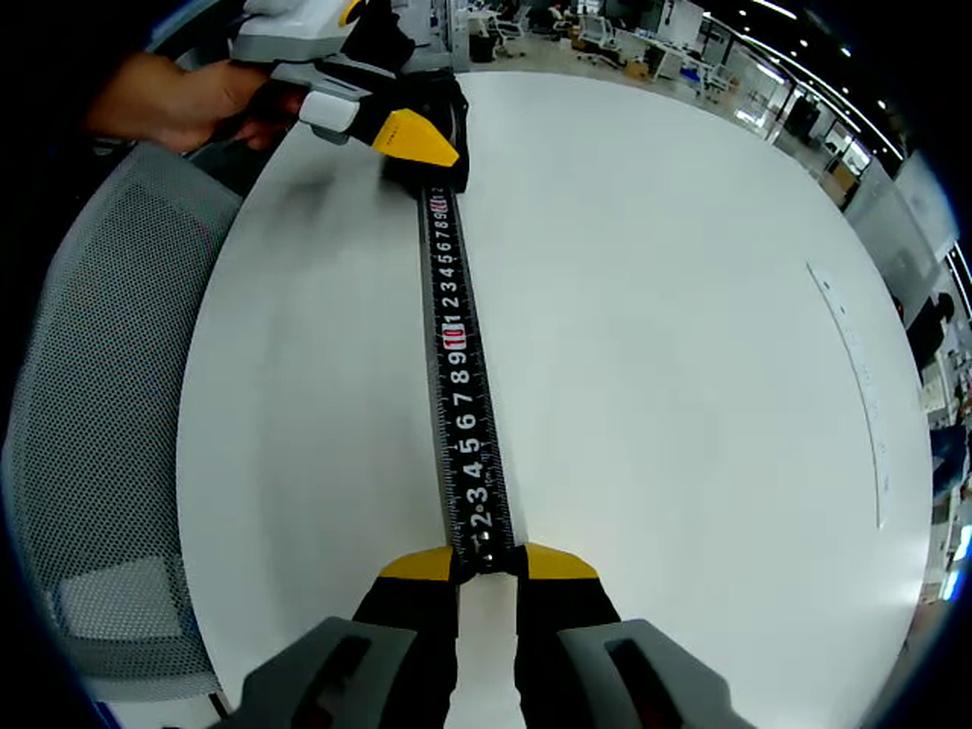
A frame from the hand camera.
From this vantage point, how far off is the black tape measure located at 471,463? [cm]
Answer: 11.6cm
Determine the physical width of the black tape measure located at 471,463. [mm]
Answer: 22mm
